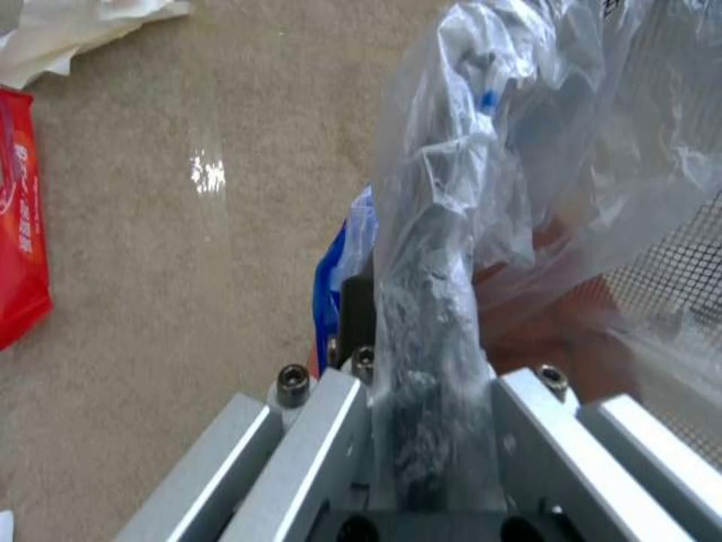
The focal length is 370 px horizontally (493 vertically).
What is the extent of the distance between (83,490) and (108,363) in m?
0.089

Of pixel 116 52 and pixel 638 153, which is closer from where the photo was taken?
pixel 638 153

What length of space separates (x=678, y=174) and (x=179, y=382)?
0.422 m

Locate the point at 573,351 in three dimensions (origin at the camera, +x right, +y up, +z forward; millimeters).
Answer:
(119, -35, 208)

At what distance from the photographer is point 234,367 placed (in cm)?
41.8

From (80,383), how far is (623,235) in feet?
1.480

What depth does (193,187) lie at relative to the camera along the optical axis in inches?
18.66

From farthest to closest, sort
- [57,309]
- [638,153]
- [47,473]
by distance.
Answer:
[57,309], [47,473], [638,153]

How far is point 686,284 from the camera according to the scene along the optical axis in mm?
182

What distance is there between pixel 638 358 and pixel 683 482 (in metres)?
0.153

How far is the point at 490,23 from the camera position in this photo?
0.384ft

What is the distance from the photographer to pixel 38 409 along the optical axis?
341 millimetres

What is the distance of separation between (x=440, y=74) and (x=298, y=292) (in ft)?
1.275

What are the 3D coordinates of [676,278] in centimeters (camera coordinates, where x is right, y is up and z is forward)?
(15.7, -0.3, 18.4)

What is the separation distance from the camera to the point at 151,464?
0.359 meters

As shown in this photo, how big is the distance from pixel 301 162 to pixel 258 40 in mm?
189

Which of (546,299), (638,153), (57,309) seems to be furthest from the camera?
(57,309)

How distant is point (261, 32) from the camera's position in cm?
60.9

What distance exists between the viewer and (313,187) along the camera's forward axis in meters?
0.542

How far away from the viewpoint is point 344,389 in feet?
0.285

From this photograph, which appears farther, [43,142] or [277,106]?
[277,106]

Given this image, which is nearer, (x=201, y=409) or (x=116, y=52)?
(x=201, y=409)

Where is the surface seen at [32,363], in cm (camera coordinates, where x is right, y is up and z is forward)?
(-31.8, -6.8, 35.1)
